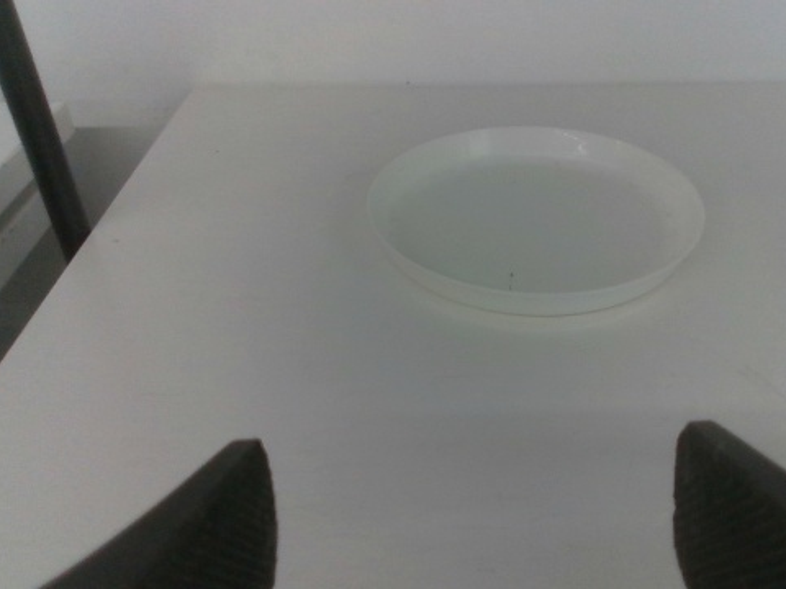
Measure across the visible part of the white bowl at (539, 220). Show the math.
Real span ≈ 17.8 cm
Edges: (372, 221), (703, 221)
Span in pixels = 703 − 372 = 331 px
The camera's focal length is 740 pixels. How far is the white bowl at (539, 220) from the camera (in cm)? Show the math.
Depth = focal length × real span ÷ span in pixels = 740 × 17.8 ÷ 331 = 39.8 cm
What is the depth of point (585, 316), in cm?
35.5
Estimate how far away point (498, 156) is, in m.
0.481
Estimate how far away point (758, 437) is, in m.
0.290
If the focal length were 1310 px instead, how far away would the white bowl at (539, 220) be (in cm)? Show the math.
Depth = focal length × real span ÷ span in pixels = 1310 × 17.8 ÷ 331 = 70.4 cm
